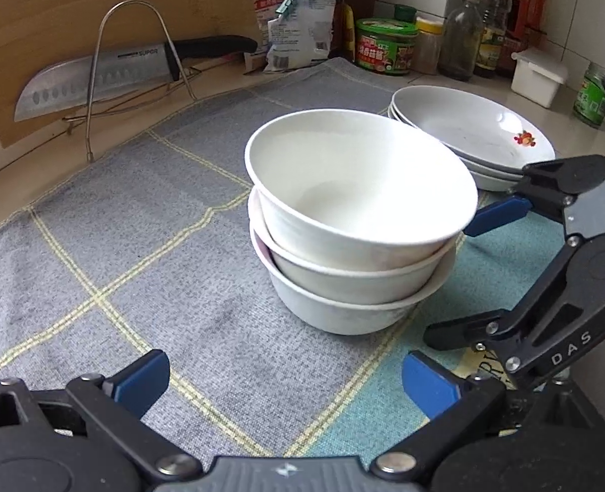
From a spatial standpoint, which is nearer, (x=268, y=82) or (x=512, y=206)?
(x=512, y=206)

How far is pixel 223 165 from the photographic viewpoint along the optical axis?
327mm

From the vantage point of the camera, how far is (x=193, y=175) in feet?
1.026

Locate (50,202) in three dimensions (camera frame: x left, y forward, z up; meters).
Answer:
(0.225, 0.279, 0.043)

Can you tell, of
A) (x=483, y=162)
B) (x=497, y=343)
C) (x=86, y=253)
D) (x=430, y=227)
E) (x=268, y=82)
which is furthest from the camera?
(x=268, y=82)

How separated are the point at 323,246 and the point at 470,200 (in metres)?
0.077

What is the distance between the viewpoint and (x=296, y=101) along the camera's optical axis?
1.433ft

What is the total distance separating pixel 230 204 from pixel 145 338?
12.9 cm

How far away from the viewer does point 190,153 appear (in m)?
0.339

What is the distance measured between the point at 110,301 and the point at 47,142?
0.956ft

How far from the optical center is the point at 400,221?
210 millimetres

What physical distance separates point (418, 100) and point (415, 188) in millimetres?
238

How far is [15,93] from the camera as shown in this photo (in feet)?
0.811

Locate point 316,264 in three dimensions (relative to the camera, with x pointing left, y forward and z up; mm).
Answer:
(-6, 154, -8)

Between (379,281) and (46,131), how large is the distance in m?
0.426

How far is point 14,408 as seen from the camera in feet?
0.219

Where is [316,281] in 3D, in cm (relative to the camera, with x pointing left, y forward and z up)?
(-0.6, 16.0, -1.5)

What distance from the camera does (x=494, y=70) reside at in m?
0.622

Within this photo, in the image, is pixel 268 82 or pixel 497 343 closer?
pixel 497 343

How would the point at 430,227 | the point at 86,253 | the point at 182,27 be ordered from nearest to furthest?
the point at 430,227 → the point at 86,253 → the point at 182,27

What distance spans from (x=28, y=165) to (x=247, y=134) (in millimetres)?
253

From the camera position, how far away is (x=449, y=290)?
24.0 cm
